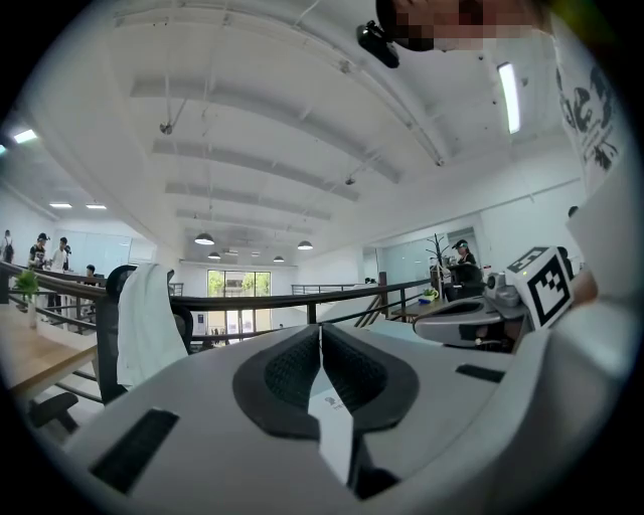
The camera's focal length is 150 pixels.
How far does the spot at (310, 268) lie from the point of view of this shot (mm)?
6910
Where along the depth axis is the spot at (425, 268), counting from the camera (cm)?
438.2
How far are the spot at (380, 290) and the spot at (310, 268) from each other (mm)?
5476
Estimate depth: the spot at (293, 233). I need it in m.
6.729
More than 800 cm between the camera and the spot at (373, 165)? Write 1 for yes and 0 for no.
0
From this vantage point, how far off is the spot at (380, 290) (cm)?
156.4
